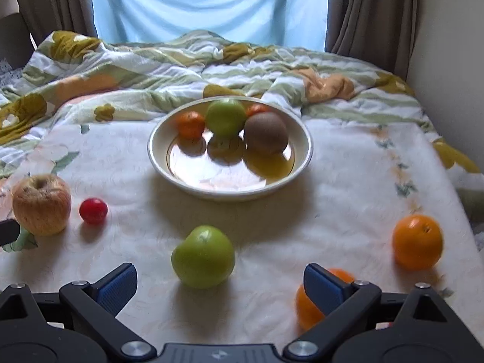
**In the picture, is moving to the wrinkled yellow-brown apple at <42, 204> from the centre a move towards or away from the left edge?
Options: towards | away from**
towards

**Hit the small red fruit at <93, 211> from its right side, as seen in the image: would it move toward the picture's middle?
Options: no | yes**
no

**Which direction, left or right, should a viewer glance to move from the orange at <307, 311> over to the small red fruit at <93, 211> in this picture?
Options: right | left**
left

